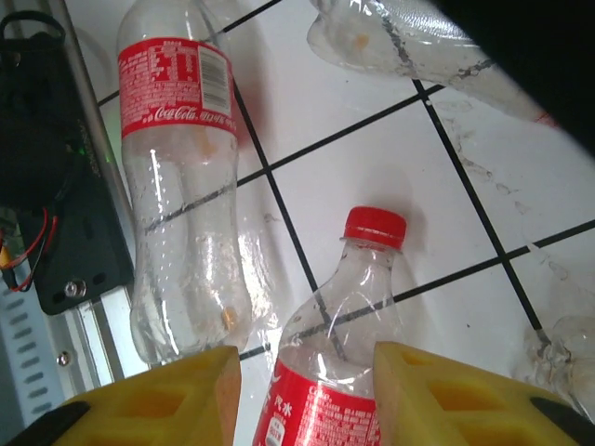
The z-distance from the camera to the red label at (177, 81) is 7.0 inches.
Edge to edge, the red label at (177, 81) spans 2.2 inches.
